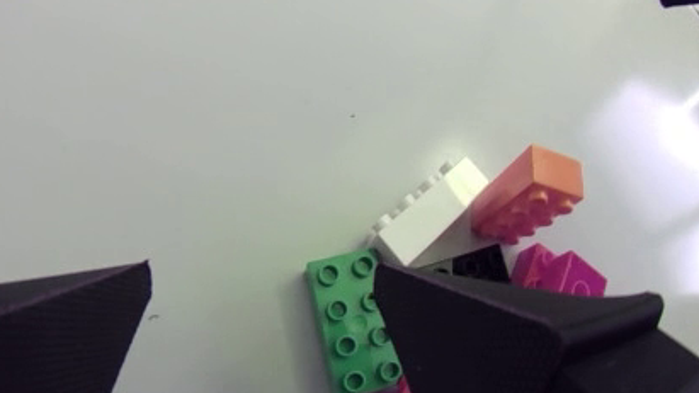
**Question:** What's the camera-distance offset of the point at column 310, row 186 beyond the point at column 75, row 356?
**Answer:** 0.144 meters

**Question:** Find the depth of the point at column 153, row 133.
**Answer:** 0.197 meters

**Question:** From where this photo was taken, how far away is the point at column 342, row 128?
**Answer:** 0.219 meters

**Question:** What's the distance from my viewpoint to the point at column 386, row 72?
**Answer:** 0.241 meters

